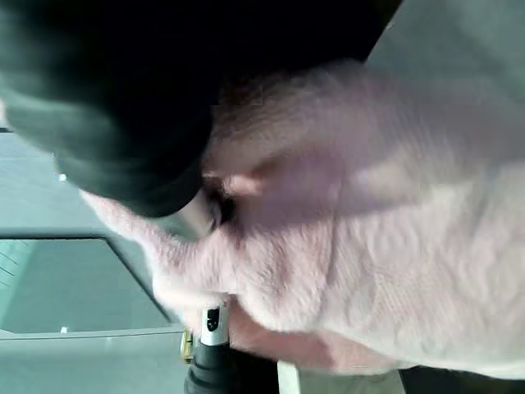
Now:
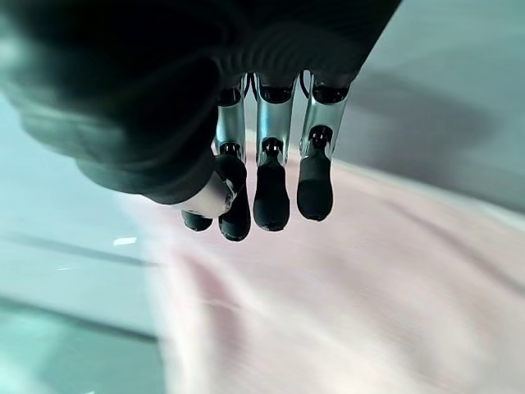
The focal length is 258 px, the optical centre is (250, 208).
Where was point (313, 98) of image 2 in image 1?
moved
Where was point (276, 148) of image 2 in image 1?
moved
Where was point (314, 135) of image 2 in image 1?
moved
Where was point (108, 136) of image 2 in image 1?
on the gripper
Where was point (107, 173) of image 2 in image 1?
on the gripper
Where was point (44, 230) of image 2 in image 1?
out of view
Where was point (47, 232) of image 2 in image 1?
out of view
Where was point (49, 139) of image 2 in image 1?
on the gripper
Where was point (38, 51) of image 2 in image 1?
on the gripper
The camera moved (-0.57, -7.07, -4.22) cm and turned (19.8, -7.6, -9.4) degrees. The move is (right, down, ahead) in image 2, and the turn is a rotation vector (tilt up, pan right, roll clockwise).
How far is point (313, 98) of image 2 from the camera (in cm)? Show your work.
Same point in image 1: it moved, so can't triangulate
Depth ≈ 12.1 cm
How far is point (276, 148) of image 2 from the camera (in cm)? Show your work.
Same point in image 1: it moved, so can't triangulate
Depth ≈ 13.1 cm
